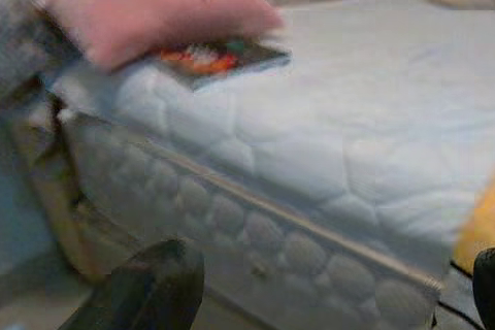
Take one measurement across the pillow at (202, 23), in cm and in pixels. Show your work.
Real size ≈ 39.8 cm
Edge pixels: (58, 23), (281, 23)
Size in pixels = 281 - 58 = 223 px
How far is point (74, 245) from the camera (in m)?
1.00
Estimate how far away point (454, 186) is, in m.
0.44
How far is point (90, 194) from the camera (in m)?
0.84
